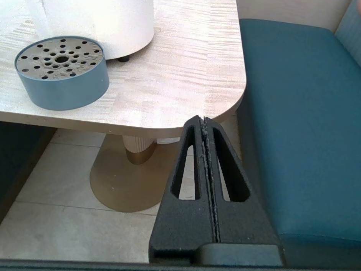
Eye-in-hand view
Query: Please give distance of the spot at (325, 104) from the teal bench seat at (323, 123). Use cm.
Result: 10.5 centimeters
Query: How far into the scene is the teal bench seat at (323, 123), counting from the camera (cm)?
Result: 80.3 centimeters
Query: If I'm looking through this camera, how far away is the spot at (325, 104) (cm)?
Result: 86.7 centimeters
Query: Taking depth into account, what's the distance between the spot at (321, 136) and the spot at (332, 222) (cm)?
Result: 28.9 centimeters
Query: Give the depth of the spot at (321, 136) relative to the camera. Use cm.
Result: 76.4 centimeters
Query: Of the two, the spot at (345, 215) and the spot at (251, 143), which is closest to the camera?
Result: the spot at (345, 215)
